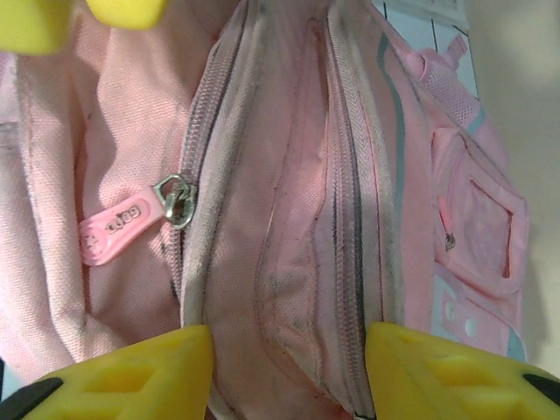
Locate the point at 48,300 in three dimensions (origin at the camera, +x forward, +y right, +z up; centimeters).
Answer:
(9.3, -6.3, -2.4)

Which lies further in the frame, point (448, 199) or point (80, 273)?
point (448, 199)

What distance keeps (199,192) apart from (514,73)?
0.545 metres

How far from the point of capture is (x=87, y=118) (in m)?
0.107

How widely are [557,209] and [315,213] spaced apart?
460 mm

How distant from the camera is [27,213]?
0.094m

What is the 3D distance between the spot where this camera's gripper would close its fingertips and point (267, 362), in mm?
18

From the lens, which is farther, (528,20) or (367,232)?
(528,20)

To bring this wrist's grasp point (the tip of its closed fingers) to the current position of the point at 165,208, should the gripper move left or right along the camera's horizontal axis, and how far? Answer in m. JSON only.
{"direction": "left", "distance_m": 0.034}

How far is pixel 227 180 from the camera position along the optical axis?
3.84 inches

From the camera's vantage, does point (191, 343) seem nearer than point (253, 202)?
Yes

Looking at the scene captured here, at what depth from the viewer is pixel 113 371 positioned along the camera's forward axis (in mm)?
70

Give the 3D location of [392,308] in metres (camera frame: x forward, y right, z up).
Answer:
(0.098, 0.032, -0.027)

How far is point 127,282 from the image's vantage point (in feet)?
0.332

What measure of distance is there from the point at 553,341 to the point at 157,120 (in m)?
0.524

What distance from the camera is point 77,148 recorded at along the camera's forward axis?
10.5 centimetres

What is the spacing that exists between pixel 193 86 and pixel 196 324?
0.233 ft

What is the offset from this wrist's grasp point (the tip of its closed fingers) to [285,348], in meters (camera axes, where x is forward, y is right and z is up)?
(0.013, 0.000, -0.007)

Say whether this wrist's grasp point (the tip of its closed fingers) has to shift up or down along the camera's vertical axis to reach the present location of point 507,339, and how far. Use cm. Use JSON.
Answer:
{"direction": "down", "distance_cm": 6.8}

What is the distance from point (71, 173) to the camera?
0.324 ft

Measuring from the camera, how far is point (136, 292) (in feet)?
0.335

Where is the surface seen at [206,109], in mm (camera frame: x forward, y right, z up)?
(99, -21, 30)

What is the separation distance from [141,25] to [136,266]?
0.066m

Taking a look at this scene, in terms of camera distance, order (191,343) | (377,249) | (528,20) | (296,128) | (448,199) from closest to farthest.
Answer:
(191,343)
(377,249)
(296,128)
(448,199)
(528,20)

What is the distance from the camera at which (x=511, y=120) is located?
47.2 centimetres

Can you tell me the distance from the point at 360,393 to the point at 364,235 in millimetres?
45

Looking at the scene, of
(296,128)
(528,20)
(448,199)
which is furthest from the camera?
(528,20)
